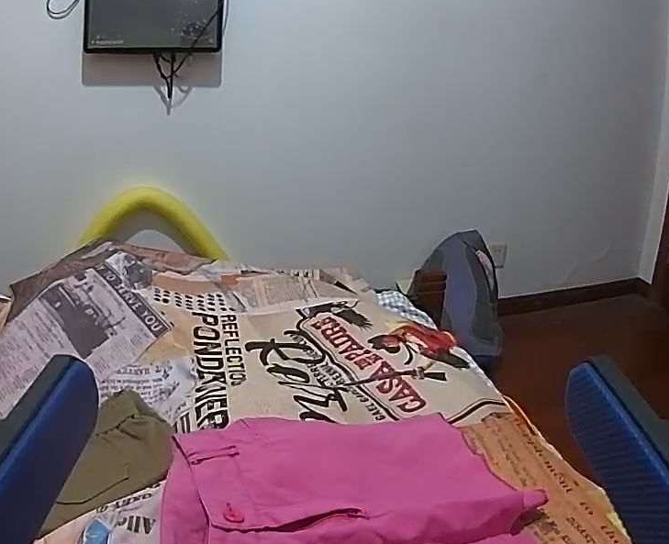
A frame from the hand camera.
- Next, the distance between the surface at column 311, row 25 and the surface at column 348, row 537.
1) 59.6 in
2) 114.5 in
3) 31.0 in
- 1
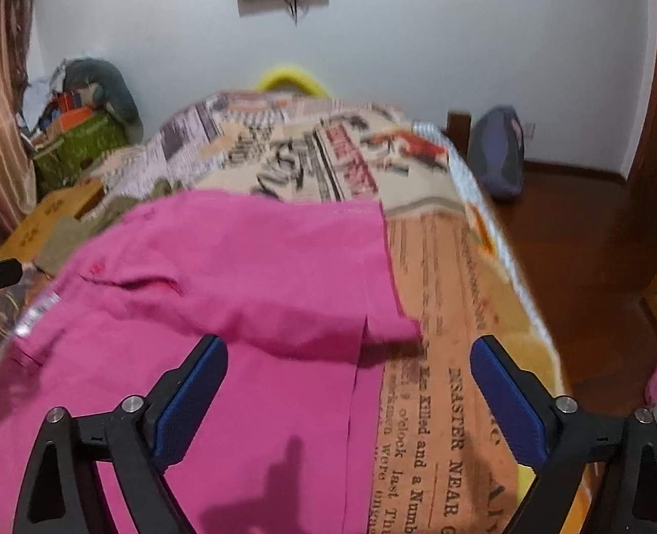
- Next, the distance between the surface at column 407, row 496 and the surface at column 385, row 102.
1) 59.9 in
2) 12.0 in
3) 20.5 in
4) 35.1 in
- 1
